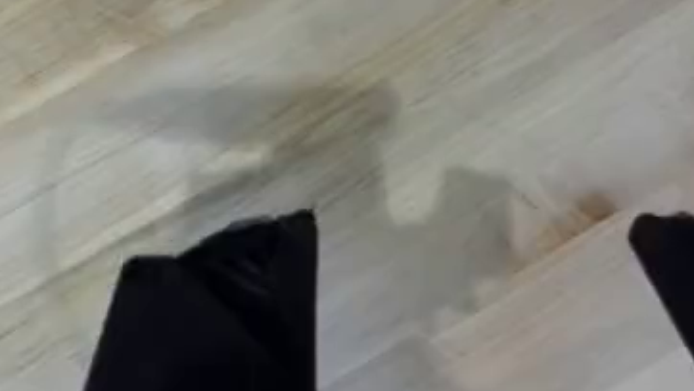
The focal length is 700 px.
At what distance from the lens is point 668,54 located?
433mm

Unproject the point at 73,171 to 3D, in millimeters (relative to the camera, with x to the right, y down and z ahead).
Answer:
(-160, -14, 401)

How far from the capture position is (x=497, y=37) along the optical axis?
424 millimetres

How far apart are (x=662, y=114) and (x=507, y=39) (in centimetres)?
10.6

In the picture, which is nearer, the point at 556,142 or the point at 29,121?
the point at 29,121

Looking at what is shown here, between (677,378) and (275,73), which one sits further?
(677,378)

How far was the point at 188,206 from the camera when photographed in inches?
16.07

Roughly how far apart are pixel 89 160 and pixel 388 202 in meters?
0.178

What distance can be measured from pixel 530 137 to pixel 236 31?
0.614 ft

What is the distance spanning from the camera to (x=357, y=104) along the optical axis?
1.366ft

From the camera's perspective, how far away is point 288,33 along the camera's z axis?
0.412m

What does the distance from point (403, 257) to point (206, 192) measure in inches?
4.87

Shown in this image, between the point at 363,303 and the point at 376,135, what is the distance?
0.331 feet

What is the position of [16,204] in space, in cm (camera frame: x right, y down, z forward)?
(-19.3, 0.5, 39.9)

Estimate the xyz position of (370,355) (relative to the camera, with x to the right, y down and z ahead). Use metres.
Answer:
(0.014, 0.095, 0.420)

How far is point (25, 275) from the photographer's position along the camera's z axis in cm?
40.0

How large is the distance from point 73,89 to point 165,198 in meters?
0.083

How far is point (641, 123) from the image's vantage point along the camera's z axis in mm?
433

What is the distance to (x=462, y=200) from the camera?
42.3cm

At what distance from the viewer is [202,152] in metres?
0.408
